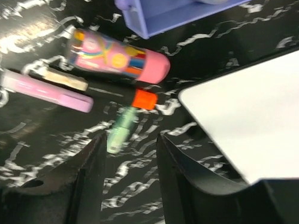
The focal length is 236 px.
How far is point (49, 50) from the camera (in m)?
0.301
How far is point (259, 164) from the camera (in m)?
0.417
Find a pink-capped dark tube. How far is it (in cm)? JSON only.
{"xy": [119, 59], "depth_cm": 28.5}
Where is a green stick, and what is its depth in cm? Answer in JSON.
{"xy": [122, 130], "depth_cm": 36.5}
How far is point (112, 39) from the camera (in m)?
0.286
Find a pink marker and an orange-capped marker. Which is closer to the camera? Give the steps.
Pink marker: pixel (47, 91), depth ≈ 30.9 cm
Orange-capped marker: pixel (145, 99), depth ≈ 34.8 cm
Comparison: 30.9 < 34.8
Answer: pink marker
